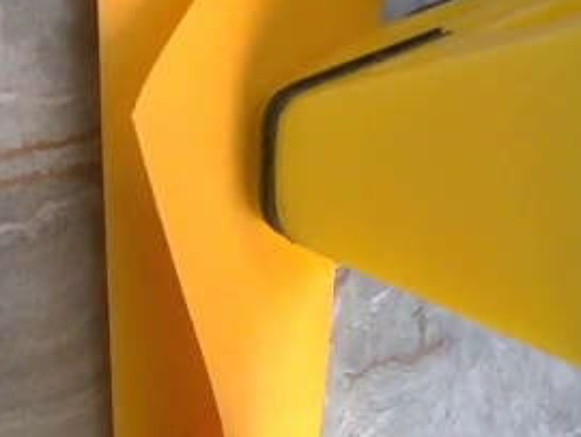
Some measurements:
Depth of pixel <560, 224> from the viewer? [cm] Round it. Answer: 8cm
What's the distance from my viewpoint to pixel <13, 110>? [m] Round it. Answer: 0.07m
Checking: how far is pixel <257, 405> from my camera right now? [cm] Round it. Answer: 10cm
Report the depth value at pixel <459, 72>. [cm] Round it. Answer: 8cm
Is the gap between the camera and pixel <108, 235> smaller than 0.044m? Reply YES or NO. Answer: NO
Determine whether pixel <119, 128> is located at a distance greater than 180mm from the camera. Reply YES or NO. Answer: NO
